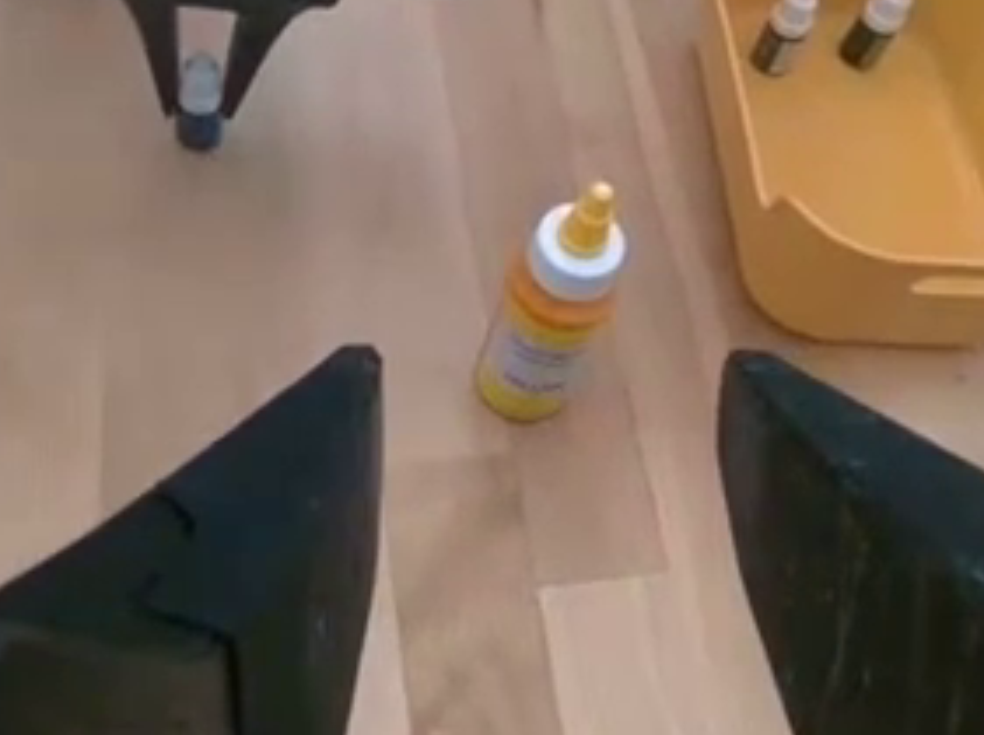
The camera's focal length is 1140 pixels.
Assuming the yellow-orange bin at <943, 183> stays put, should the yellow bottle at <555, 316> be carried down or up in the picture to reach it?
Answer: up
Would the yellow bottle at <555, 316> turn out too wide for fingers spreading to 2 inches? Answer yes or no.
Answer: no
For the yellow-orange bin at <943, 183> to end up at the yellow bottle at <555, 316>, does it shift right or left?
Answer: left
